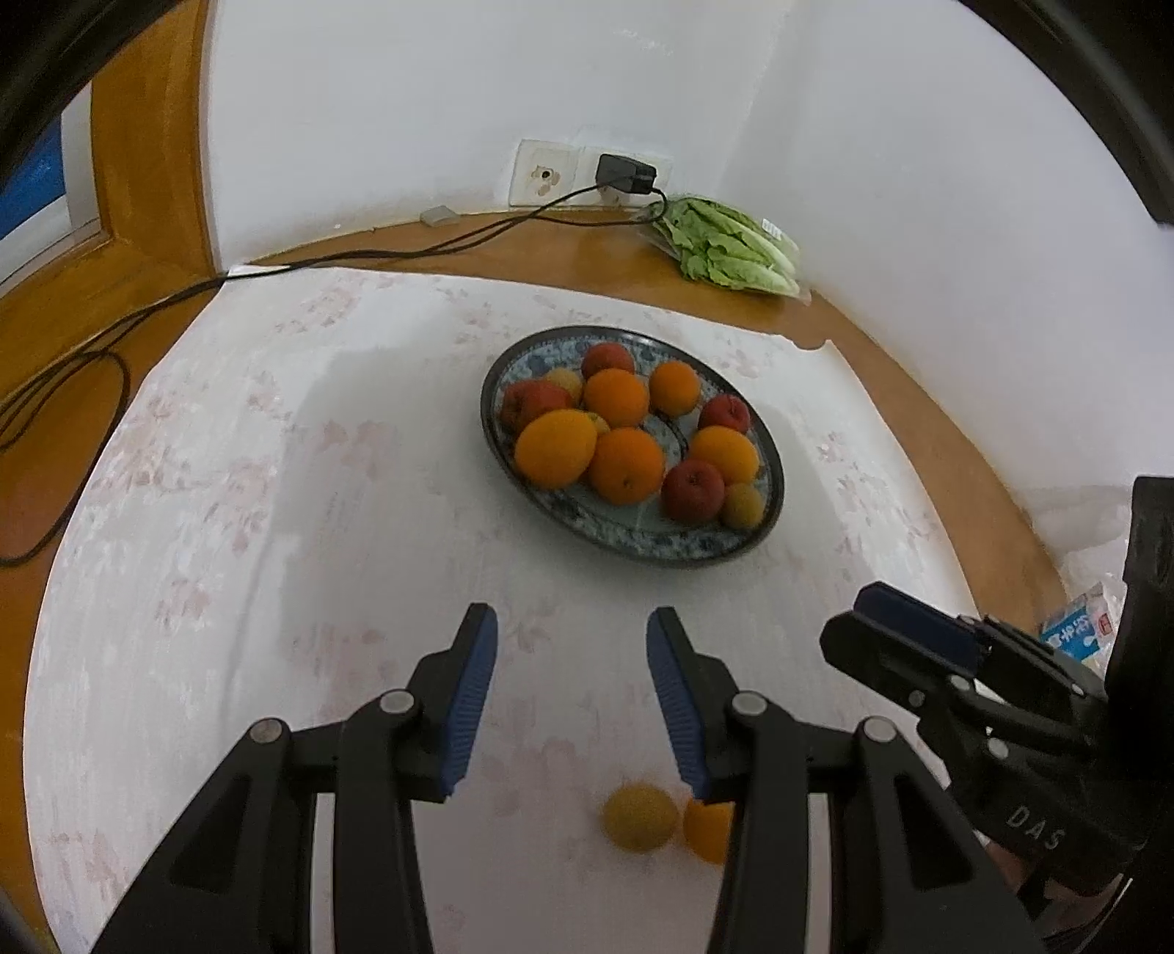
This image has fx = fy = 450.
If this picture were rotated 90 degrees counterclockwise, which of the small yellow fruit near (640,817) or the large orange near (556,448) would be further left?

the large orange

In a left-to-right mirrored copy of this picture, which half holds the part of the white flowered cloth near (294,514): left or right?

right

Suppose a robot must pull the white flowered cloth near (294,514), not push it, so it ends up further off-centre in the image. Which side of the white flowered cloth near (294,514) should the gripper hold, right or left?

left

